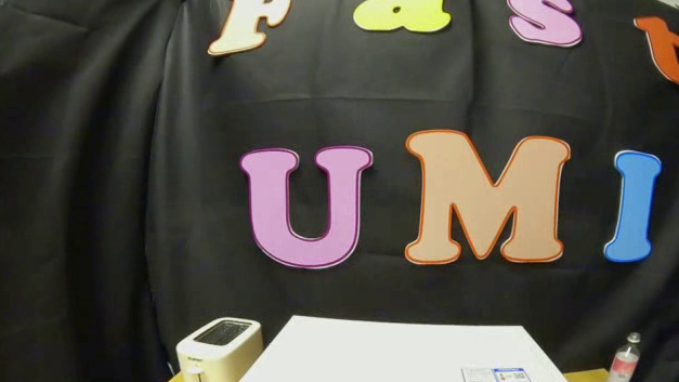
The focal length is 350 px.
Operator: how far apart point (196, 149) and point (558, 305)
A) 663 mm
B) 989 mm
Robot: B
Operator: In this picture, how far from the camera is point (438, 127)?
A) 73 mm
B) 331 mm
C) 156 mm
D) 704 mm
Robot: D
Operator: distance from camera to point (196, 149)?
A) 6527 mm
B) 1701 mm
C) 868 mm
D) 3332 mm
Robot: C
Operator: Estimate the camera's range to point (558, 305).
A) 150 mm
B) 616 mm
C) 1248 mm
D) 304 mm
Robot: B
Operator: Along the viewing direction, how far away is point (531, 317)?
A) 162 mm
B) 82 mm
C) 629 mm
D) 319 mm
Robot: C
